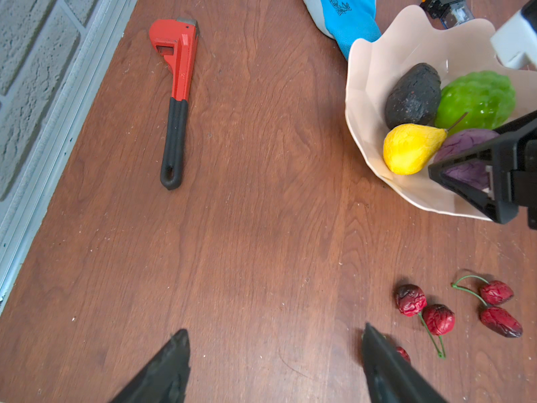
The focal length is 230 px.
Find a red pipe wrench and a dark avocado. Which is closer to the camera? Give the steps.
Red pipe wrench: pixel (172, 34), depth ≈ 30.2 cm
Dark avocado: pixel (415, 94), depth ≈ 26.2 cm
Compare the depths: 26.2 < 30.2
Answer: dark avocado
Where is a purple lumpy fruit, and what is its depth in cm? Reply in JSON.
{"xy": [469, 172], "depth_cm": 22.2}
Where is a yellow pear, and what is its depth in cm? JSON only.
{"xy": [413, 141], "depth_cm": 25.0}
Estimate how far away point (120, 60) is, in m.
0.313
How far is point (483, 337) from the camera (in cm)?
27.0
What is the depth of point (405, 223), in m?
0.292
